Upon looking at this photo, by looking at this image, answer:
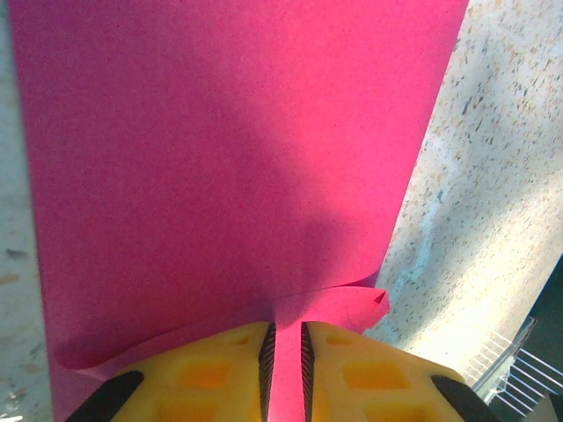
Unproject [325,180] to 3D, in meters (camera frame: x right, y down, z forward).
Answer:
(0.010, -0.007, 0.082)

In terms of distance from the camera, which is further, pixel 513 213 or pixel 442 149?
pixel 513 213

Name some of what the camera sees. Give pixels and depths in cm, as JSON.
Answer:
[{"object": "sheet", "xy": [221, 158], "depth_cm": 6.2}]

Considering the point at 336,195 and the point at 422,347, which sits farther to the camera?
the point at 422,347

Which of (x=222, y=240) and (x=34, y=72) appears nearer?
(x=34, y=72)

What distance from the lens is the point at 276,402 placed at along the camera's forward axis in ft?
0.367

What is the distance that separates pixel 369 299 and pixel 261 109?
84 mm

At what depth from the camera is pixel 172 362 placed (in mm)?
66

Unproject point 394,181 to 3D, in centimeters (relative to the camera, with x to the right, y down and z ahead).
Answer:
(3.3, -0.9, 10.1)

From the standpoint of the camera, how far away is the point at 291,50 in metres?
0.062

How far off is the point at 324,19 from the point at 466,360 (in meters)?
0.339

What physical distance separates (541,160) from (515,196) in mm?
27

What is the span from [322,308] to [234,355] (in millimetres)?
43

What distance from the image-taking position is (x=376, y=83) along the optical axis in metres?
0.079

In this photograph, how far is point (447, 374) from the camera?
62 millimetres

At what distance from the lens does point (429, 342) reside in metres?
0.203

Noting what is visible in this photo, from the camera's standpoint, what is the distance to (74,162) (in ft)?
0.156

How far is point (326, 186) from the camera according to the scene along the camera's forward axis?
3.27 inches
